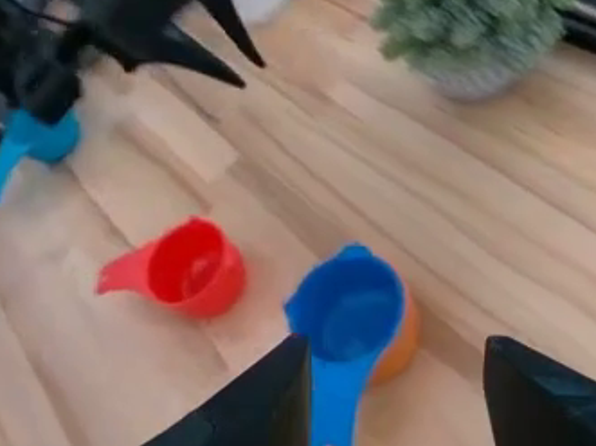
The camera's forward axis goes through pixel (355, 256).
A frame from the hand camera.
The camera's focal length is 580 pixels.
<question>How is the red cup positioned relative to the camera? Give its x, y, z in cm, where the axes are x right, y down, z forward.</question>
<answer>-14.1, 1.1, 49.9</answer>
